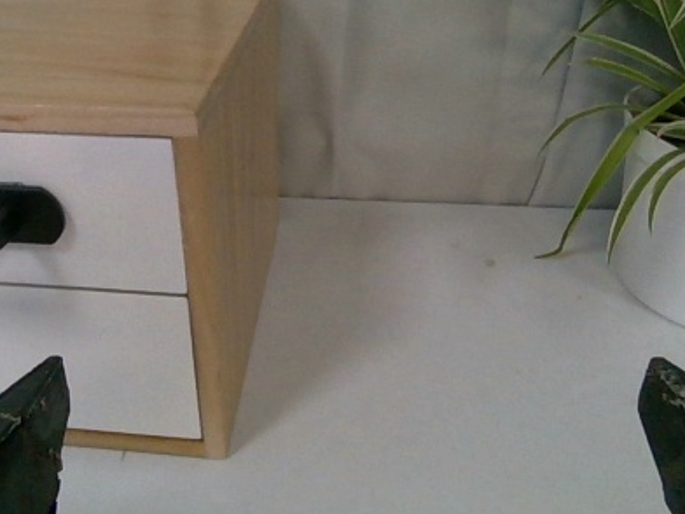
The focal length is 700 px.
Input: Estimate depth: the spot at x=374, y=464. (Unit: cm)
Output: I'd say 39 centimeters.
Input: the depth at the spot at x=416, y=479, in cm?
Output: 38 centimeters, roughly.
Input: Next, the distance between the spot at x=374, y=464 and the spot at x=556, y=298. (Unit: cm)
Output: Close to 21 centimeters.
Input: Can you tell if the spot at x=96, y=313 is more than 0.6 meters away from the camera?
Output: No.
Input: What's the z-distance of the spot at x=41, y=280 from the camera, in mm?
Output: 315 millimeters from the camera.
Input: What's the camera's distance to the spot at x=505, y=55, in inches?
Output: 21 inches, roughly.
